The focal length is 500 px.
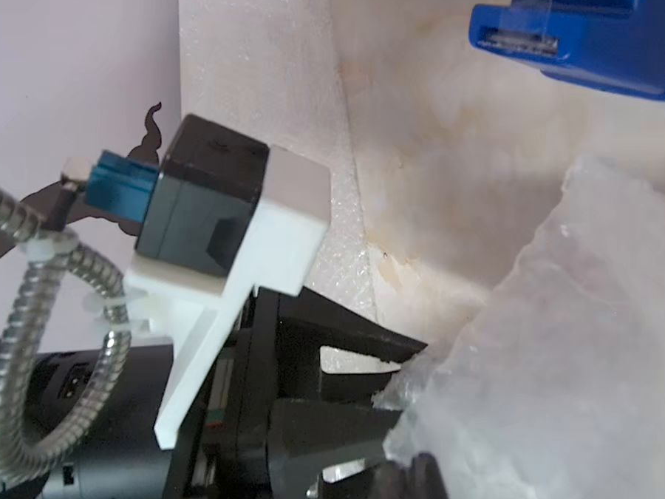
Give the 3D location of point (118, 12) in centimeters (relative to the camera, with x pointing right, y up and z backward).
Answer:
(-26.9, 28.8, -67.5)

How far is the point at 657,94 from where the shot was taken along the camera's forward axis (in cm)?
16.0

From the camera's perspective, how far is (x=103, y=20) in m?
0.668

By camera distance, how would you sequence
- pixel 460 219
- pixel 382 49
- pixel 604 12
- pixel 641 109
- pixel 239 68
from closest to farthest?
pixel 604 12 → pixel 641 109 → pixel 460 219 → pixel 382 49 → pixel 239 68

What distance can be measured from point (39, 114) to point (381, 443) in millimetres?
638

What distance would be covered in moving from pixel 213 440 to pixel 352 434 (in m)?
0.046

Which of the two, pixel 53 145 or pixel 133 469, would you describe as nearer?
pixel 133 469

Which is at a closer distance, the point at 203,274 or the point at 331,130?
the point at 203,274

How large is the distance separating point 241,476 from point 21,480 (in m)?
0.071

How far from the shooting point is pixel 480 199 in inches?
10.00

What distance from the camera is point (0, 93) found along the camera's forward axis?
63.5 cm

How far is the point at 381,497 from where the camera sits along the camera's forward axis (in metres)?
0.084

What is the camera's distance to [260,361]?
0.648ft

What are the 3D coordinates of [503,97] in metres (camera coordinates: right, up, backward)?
(0.087, 0.071, -0.235)

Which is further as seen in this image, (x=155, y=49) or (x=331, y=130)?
(x=155, y=49)

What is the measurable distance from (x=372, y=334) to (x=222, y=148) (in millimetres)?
106

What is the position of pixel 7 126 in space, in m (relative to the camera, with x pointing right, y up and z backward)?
(-0.373, 0.139, -0.646)

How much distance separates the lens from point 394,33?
30.2 cm

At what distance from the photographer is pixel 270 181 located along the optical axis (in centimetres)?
14.4

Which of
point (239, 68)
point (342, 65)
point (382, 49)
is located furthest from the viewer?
point (239, 68)

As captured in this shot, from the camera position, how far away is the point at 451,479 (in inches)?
6.51

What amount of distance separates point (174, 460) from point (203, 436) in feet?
0.034

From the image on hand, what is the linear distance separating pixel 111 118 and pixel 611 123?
25.82 inches
